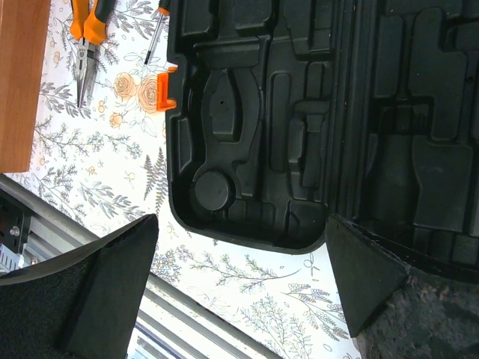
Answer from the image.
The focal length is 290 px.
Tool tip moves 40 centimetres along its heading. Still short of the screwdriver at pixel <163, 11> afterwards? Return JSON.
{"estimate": false}

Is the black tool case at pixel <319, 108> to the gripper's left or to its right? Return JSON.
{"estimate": "right"}

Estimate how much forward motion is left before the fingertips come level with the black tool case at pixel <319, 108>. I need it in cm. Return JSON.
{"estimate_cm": 9.7}

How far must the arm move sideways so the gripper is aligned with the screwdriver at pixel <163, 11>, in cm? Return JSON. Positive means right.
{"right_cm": -7.6}

